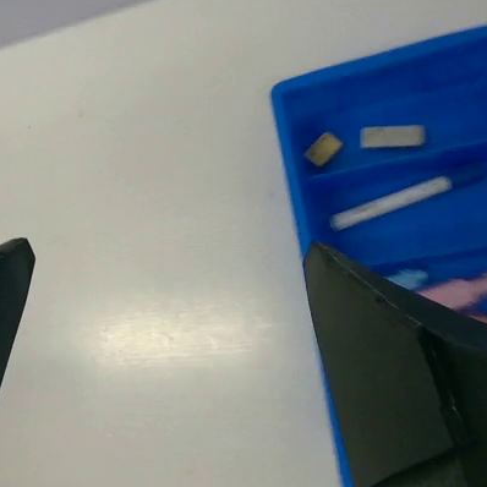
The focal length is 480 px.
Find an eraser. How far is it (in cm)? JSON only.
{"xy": [376, 137], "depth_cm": 46.8}
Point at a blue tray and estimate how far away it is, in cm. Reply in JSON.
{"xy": [458, 83], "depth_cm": 46.2}
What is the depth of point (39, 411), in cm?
53.2
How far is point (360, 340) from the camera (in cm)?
10.1
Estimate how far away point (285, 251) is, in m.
0.48
